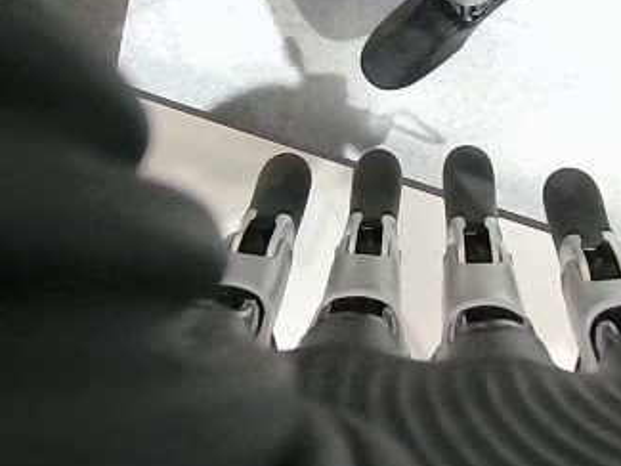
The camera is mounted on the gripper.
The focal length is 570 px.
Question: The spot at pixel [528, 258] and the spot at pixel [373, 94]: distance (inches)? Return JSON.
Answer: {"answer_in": 9.2}

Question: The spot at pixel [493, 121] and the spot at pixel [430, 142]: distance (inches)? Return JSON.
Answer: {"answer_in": 2.7}

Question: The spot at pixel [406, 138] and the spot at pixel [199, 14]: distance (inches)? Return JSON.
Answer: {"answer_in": 9.8}

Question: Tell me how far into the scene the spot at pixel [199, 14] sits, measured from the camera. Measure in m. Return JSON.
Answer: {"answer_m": 0.584}

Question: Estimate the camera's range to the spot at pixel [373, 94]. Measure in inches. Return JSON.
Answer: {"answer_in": 22.0}

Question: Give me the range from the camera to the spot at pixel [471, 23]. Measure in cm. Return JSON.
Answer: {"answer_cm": 49.1}

